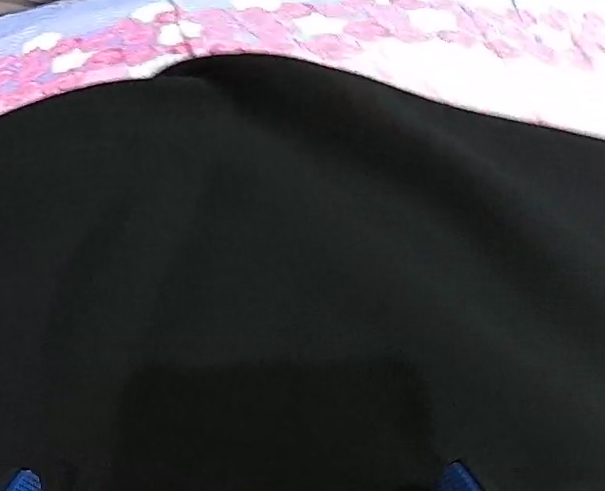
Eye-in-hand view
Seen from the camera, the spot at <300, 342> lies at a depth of 5.7 inches.
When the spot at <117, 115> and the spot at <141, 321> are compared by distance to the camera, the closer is the spot at <141, 321>.
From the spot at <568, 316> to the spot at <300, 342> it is 3.6 inches.
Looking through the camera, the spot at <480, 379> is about 5.3 inches away.
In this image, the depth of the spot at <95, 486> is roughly 4.7 inches.
